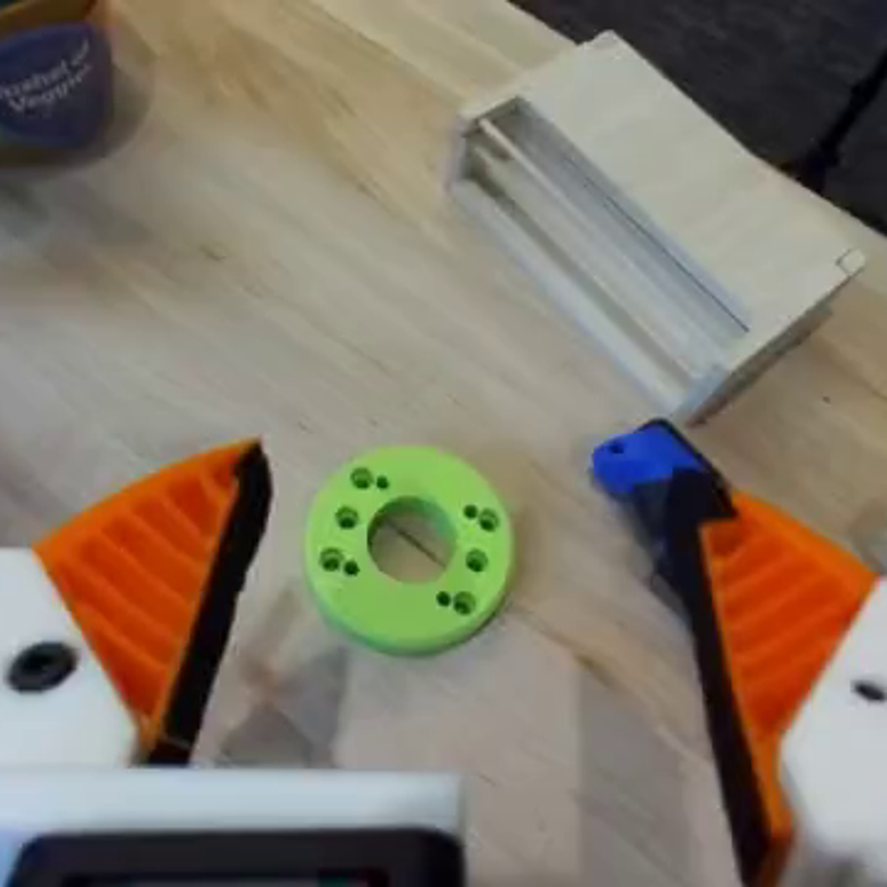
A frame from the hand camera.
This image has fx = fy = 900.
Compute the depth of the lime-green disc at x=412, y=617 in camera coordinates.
About 0.362 m.

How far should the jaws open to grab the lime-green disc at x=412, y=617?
About 0.085 m.

